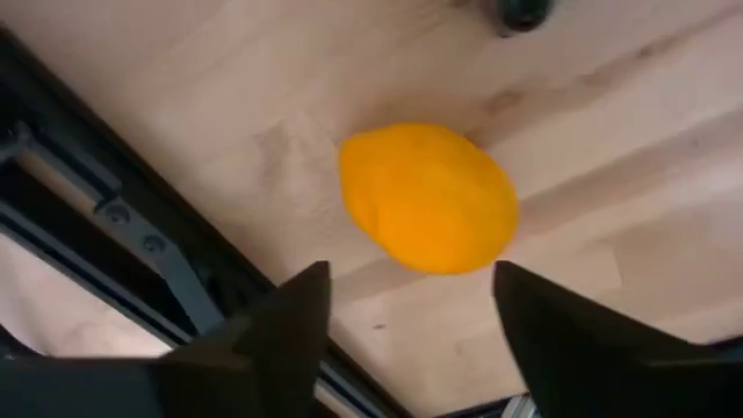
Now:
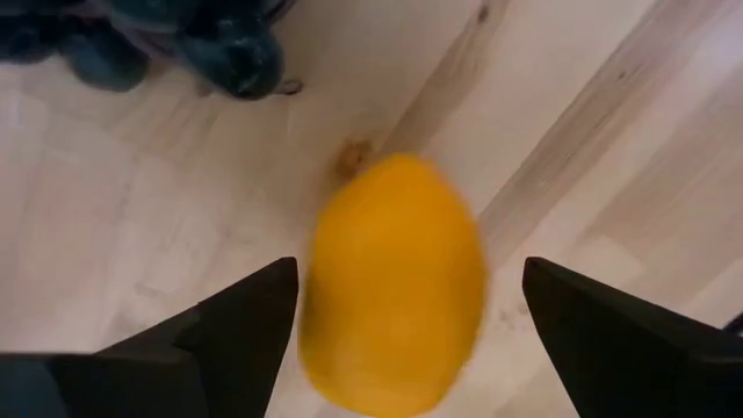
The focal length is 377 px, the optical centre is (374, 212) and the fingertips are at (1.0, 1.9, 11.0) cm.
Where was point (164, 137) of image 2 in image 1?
[406, 17]
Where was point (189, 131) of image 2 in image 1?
[420, 24]
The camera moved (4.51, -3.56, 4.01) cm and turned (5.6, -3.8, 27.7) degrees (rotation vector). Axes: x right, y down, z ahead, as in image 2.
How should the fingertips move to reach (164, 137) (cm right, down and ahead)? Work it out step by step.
Match in image 1: (406, 17)
Lens distortion: small
Without the rotation = (406, 17) rotated by (-5.6, 3.8, -27.7) degrees = (346, 62)
Disparity in x = 346 − 164 = 182 px
Pixels from centre = 346 − 374 = -28 px
Depth = (focal length × move right − pixels from centre × move ahead) ÷ disparity = (377 × 4.51 − (-28) × 4.01) ÷ 182 = (1700.27 − (-112.28)) ÷ 182 = 1812.55 ÷ 182 = 10.0 cm
Right of the camera = (x − centre x) × depth ÷ focal length = (164 − 374) × 10.0 ÷ 377 = -5.6 cm
Down from the camera = (y − centre y) × depth ÷ focal length = (137 − 212) × 10.0 ÷ 377 = -2.0 cm
Offset = (right, down, depth) − fingertips = (-5.6, -2.0, 10.0) − (1.0, 1.9, 11.0) = (-6.6, -3.9, -1.0) cm
Would the fingertips close on that exact spot? no
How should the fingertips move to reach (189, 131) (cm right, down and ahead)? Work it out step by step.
Match in image 1: (420, 24)
Lens distortion: small
Without the rotation = (420, 24) rotated by (-5.6, 3.8, -27.7) degrees = (361, 61)
Disparity in x = 361 − 189 = 172 px
Pixels from centre = 361 − 374 = -13 px
Depth = (focal length × move right − pixels from centre × move ahead) ÷ disparity = (377 × 4.51 − (-13) × 4.01) ÷ 172 = (1700.27 − (-52.13)) ÷ 172 = 1752.4 ÷ 172 = 10.2 cm
Right of the camera = (x − centre x) × depth ÷ focal length = (189 − 374) × 10.2 ÷ 377 = -5.0 cm
Down from the camera = (y − centre y) × depth ÷ focal length = (131 − 212) × 10.2 ÷ 377 = -2.2 cm
Offset = (right, down, depth) − fingertips = (-5.0, -2.2, 10.2) − (1.0, 1.9, 11.0) = (-6.0, -4.1, -0.8) cm
Would the fingertips close on that exact spot? no
